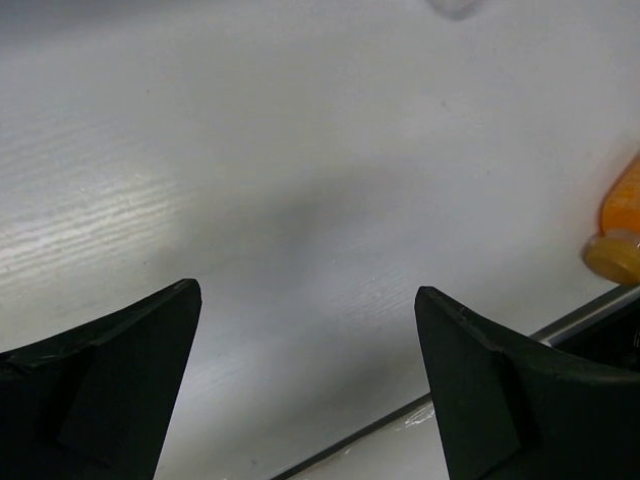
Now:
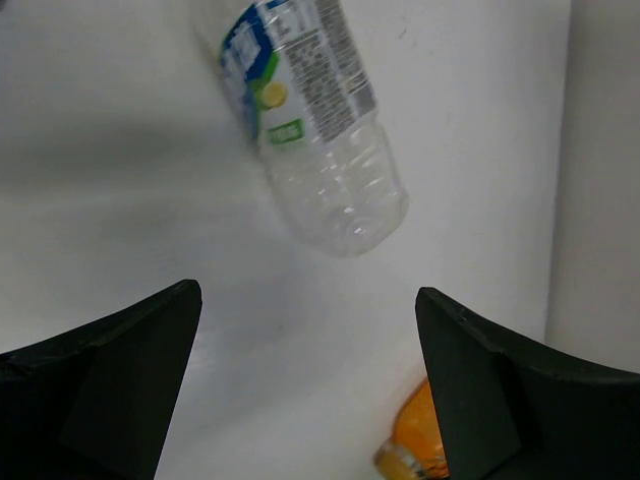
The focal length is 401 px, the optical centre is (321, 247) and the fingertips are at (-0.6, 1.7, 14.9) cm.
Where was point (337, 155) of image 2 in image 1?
out of view
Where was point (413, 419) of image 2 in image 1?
[621, 199]
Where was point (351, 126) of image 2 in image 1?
out of view
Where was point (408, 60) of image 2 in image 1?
out of view
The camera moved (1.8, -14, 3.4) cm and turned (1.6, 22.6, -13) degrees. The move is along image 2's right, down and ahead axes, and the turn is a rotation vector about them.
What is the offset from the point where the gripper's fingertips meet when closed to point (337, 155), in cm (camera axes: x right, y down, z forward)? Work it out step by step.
Same point in image 1: out of view, so can't triangulate
Depth ≈ 21.3 cm
Right of the camera = (x − centre x) × depth / focal length = (337 − 321) × 21.3 / 401 = 0.8 cm
Down from the camera = (y − centre y) × depth / focal length = (155 − 247) × 21.3 / 401 = -4.9 cm
From the fingertips = (right, down, depth) − fingertips = (0.8, -4.9, 21.3) − (-0.6, 1.7, 14.9) = (1.4, -6.6, 6.4) cm
If I closed now, would that point be between the fingertips? no
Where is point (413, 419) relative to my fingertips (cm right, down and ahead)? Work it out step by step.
Same point in image 1: (621, 199)
Lens distortion: small
Corrected for the turn = (621, 199) rotated by (-1.6, -22.6, 13) degrees = (425, 258)
Parallax in y = 258 − 419 = -161 px
Pixels from centre = 258 − 247 = 11 px
Depth = (focal length × move down − pixels from centre × move ahead) / parallax = (401 × (-14) − 11 × 3.4) / (-161) = (-5614 − 37.4) / (-161) = -5651.4 / (-161) = 35.1 cm
Right of the camera ≈ 8.1 cm
Down from the camera ≈ 15.2 cm
From the fingertips = (right, down, depth) − fingertips = (8.1, 15.2, 35.1) − (-0.6, 1.7, 14.9) = (8.7, 13.5, 20.2) cm
If I closed now, would that point be between the fingertips? no
